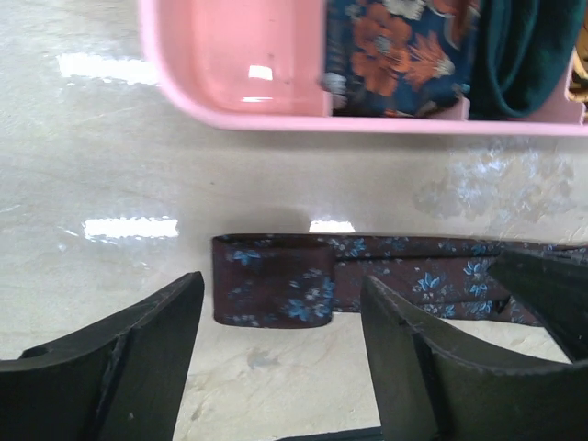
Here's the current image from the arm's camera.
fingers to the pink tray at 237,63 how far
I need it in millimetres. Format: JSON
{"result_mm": 124}
